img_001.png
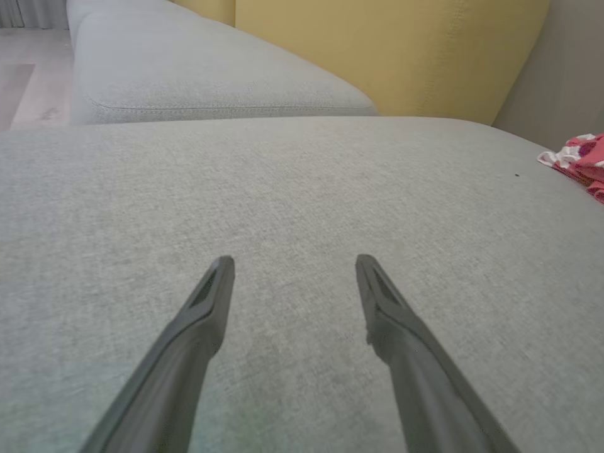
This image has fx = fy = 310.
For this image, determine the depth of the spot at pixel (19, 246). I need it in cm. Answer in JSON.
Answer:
{"answer_cm": 12.7}
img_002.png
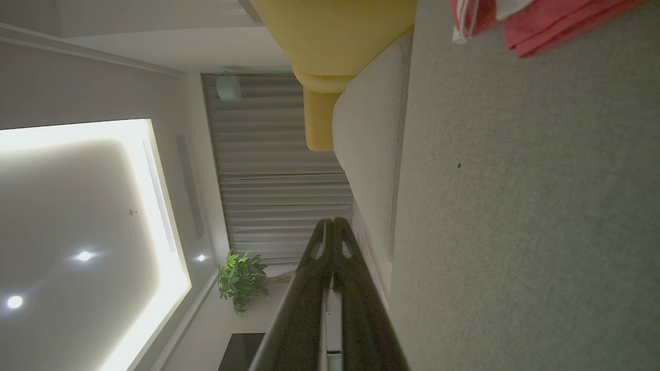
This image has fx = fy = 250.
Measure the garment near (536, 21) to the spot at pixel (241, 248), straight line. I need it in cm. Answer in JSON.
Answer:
{"answer_cm": 453.4}
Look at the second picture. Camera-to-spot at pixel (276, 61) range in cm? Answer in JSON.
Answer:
{"answer_cm": 267.9}
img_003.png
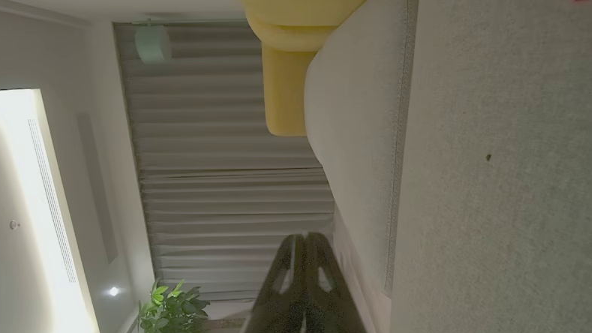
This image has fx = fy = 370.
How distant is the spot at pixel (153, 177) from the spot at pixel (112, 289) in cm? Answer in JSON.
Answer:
{"answer_cm": 126.3}
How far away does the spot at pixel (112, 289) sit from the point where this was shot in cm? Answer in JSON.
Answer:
{"answer_cm": 376.8}
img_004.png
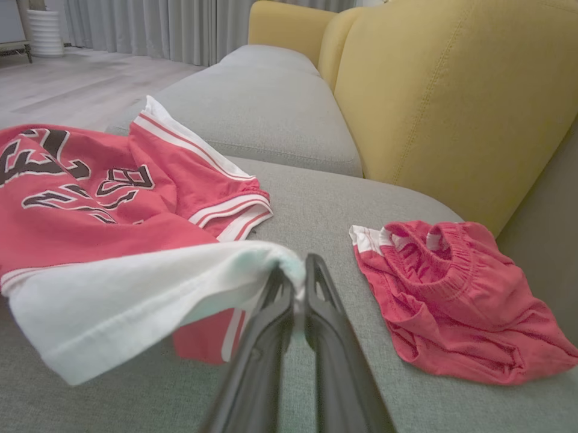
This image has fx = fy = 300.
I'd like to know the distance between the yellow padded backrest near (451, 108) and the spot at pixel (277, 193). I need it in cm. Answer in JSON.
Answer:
{"answer_cm": 37.0}
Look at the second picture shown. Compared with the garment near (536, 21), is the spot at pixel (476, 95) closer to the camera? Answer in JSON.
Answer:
{"answer": false}
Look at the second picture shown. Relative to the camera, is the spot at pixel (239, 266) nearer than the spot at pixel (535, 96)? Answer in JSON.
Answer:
{"answer": false}
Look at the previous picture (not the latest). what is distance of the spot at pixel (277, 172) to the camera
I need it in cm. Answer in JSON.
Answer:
{"answer_cm": 388.2}
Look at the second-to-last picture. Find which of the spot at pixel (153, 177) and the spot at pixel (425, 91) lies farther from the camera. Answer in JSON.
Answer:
{"answer": "spot at pixel (153, 177)"}
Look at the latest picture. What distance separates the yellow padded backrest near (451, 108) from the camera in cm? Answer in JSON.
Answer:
{"answer_cm": 51.8}
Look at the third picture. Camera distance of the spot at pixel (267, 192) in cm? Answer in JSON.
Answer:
{"answer_cm": 393.6}
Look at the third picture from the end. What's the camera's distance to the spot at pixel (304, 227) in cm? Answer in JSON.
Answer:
{"answer_cm": 417.7}
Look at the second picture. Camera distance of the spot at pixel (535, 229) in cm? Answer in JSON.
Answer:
{"answer_cm": 14.2}
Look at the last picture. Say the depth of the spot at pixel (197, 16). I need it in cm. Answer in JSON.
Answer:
{"answer_cm": 321.9}
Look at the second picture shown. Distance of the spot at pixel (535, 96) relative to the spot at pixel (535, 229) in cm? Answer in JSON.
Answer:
{"answer_cm": 7.5}
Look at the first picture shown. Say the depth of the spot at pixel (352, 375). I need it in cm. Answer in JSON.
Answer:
{"answer_cm": 11.1}
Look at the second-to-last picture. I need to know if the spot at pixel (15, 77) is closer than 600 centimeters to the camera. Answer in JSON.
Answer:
{"answer": true}
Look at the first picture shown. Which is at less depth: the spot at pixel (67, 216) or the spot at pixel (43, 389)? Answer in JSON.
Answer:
{"answer": "spot at pixel (43, 389)"}
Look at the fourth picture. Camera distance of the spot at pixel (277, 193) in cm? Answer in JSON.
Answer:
{"answer_cm": 36.1}
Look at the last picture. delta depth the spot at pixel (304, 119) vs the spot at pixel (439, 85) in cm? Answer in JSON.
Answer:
{"answer_cm": 22.5}
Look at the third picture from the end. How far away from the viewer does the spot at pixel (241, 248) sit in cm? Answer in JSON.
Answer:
{"answer_cm": 428.5}
